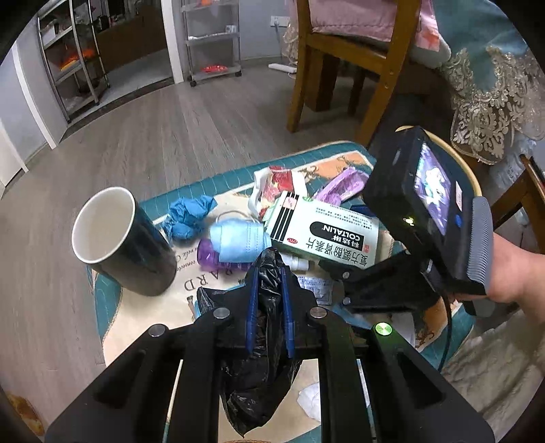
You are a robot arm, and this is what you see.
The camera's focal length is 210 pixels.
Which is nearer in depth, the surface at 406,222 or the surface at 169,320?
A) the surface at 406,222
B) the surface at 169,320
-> A
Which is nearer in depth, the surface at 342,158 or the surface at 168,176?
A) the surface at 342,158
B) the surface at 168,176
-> A
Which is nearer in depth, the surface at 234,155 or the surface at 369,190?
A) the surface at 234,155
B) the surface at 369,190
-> B
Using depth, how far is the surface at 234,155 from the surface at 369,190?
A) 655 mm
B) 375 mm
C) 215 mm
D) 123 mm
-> A
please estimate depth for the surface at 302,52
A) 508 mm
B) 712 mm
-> A
